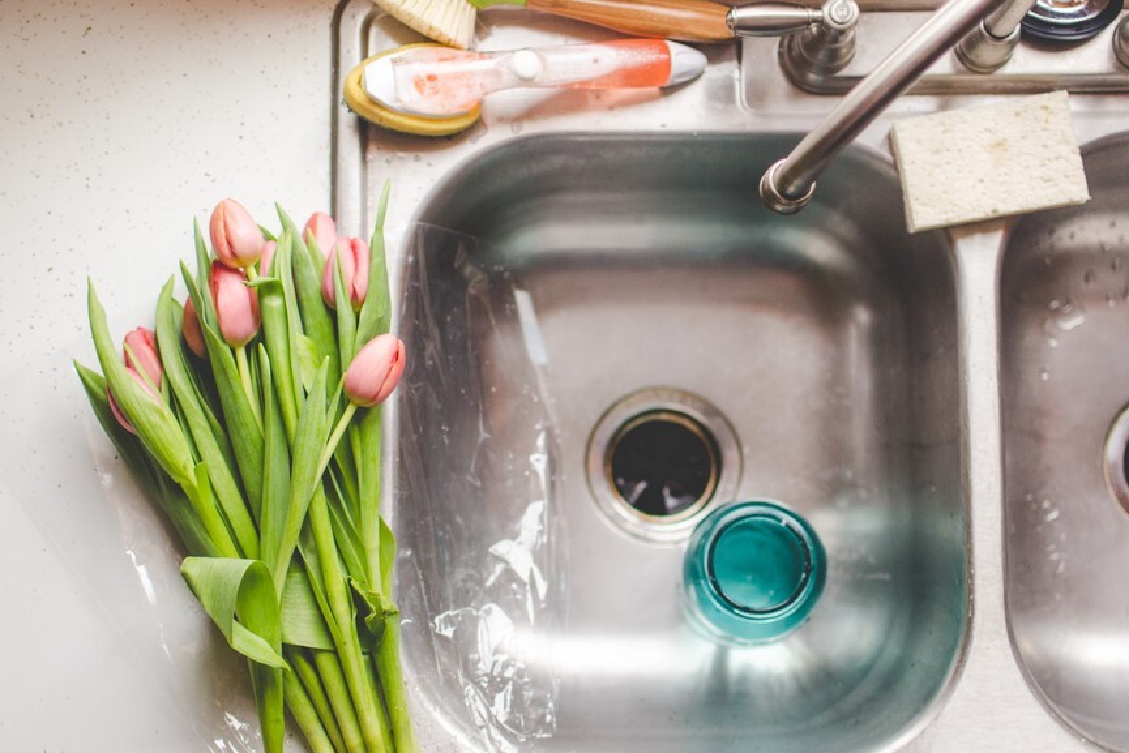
What is the true 3D distance from the yellow sponge @ (989, 162) to the teal glass bottle @ (752, 573), in centimetres? Format: JSON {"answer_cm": 32.3}
What is the true 3D distance from the pink tulip @ (234, 304) to the green leaf @ (201, 426), in centimetres? Format: JSON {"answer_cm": 7.2}
What is the true 3D distance from the sink drain @ (662, 462) to the scrub brush @ (475, 76), in centimetres? Format: JSON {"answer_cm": 32.2}
What is the true 3D distance from the spot at (514, 371) to the spot at (969, 366), in centimetres? Format: JSON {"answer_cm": 31.8}
What is the true 3D distance from the spot at (221, 118) to the spot at (495, 7), in centimetres? Format: JSON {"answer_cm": 19.5}
Range to the pink tulip @ (234, 304), in centimetres? Format: JSON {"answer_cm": 75.4}
Estimate how far from the lens the sink drain @ (662, 462) is. Answer in centimetres. Format: JSON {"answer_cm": 98.6}
